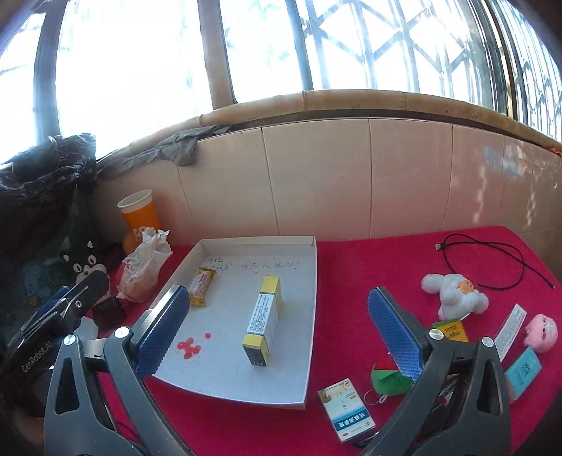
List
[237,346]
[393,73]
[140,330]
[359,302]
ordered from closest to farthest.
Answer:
[140,330] < [237,346] < [359,302] < [393,73]

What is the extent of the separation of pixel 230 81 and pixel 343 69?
1.036 ft

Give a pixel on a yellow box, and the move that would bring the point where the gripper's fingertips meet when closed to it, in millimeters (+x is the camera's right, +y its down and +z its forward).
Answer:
[262, 324], offset (-19, 74, 102)

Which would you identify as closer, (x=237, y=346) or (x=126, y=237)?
(x=237, y=346)

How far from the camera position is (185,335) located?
285 millimetres

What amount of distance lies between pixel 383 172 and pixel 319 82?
12.01 inches

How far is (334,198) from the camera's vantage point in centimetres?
41.4

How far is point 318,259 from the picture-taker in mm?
415

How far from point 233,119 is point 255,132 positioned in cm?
6.7

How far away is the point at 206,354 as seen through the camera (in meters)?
0.256

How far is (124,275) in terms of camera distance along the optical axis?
1.039ft

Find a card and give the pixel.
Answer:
[348, 409]

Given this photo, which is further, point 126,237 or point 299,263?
point 126,237

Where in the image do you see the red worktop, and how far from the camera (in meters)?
(404,253), 0.376 meters

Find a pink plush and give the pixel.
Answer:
(541, 332)

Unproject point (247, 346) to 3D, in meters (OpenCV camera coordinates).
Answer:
(-0.034, 0.128, 0.209)

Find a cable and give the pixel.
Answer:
(492, 260)

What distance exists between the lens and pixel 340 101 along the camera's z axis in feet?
1.163

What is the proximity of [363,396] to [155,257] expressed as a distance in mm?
370

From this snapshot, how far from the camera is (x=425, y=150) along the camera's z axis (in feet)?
1.105

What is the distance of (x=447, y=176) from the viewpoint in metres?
0.350

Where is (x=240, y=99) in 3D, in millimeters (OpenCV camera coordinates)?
(-92, -321, 458)

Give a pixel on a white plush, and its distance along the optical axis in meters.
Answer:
(453,295), 0.200 meters
